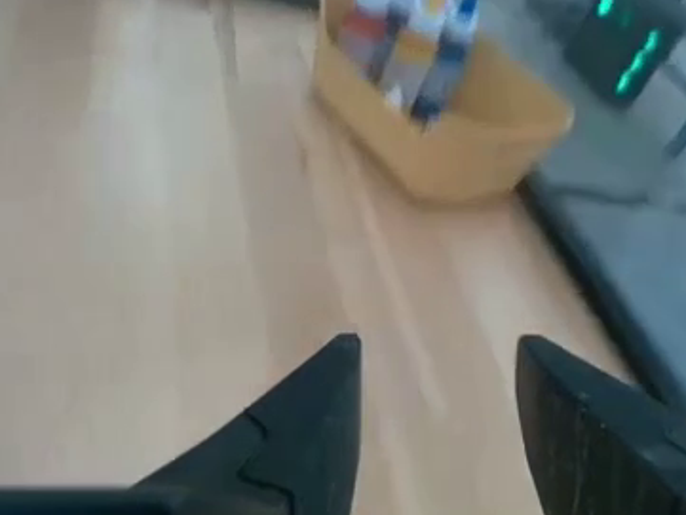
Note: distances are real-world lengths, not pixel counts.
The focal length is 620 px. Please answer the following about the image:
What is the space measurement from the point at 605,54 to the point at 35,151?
342.0 cm

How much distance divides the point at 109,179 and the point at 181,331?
0.392 ft

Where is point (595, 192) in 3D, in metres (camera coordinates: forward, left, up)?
(2.500, -1.056, 0.270)

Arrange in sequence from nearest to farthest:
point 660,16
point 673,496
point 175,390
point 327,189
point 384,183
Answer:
point 673,496
point 175,390
point 327,189
point 384,183
point 660,16

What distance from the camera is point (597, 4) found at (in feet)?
10.653

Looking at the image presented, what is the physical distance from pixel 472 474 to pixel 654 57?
132.26 inches

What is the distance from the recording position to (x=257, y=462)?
6.3cm

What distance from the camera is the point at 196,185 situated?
0.400 m

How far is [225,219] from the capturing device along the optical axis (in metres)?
0.385

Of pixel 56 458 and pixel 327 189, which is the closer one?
pixel 56 458

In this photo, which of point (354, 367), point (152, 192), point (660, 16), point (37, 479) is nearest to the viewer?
point (354, 367)

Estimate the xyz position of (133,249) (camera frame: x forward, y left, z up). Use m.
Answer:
(0.343, 0.113, 0.004)

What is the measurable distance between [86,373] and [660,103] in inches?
143.91

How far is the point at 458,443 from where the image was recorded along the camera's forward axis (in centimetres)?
32.0

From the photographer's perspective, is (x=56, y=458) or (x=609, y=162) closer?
(x=56, y=458)

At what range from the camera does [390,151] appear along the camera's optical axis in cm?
46.8

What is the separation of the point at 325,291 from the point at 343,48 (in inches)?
9.10

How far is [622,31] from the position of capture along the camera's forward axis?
123.40 inches

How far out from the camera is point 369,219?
1.420ft

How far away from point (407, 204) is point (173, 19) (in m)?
0.270

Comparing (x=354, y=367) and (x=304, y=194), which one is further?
(x=304, y=194)

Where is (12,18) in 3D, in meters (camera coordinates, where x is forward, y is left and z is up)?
(0.466, 0.240, 0.174)

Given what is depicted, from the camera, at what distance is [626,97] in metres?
3.205
